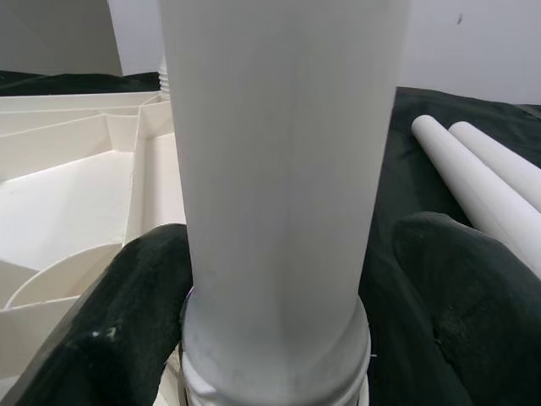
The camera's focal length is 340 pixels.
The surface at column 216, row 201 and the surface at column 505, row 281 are 54 millimeters apart.
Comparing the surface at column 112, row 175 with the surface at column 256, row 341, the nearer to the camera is the surface at column 256, row 341.
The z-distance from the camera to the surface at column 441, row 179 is 258 millimeters.
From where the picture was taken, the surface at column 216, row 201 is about 59 millimeters away.
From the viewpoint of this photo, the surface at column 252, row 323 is 65 millimeters away.
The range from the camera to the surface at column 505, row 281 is 62 millimeters.
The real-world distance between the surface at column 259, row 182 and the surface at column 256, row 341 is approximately 32 millimeters.
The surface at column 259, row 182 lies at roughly 55 millimeters from the camera.
